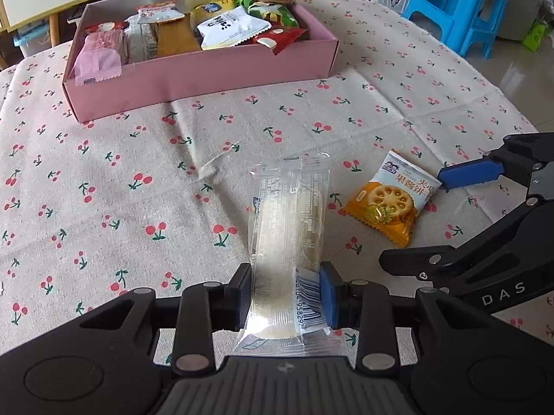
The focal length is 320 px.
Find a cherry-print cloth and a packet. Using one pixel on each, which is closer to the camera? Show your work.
Cherry-print cloth: at (65, 213), depth ≈ 18.1 cm
Packet: at (389, 204), depth ≈ 20.8 cm
Depths: 18.1 < 20.8
Closer to the camera: cherry-print cloth
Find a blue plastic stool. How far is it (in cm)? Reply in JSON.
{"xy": [455, 13], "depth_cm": 99.3}
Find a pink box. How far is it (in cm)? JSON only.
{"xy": [192, 74], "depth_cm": 24.3}
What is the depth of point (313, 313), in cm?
13.5
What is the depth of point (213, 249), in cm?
18.2
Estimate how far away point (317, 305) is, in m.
0.137
